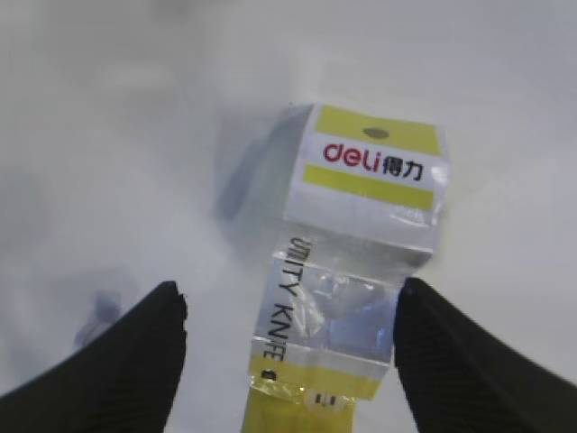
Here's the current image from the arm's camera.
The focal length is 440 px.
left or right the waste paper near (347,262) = right
